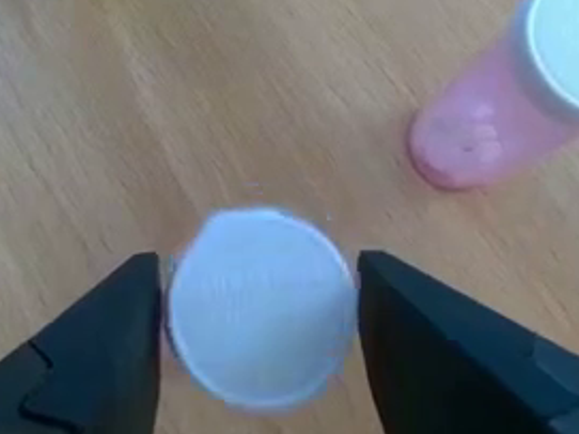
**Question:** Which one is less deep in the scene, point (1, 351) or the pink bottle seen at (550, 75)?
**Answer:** pink bottle seen at (550, 75)

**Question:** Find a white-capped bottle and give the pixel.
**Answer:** (253, 306)

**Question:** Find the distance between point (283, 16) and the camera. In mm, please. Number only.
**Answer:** 172

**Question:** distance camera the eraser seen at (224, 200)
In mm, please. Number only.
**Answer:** Not in this picture

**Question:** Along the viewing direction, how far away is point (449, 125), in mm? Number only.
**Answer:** 150

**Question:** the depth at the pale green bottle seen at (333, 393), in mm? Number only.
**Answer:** Not in this picture

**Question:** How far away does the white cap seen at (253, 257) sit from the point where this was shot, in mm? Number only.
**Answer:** 100

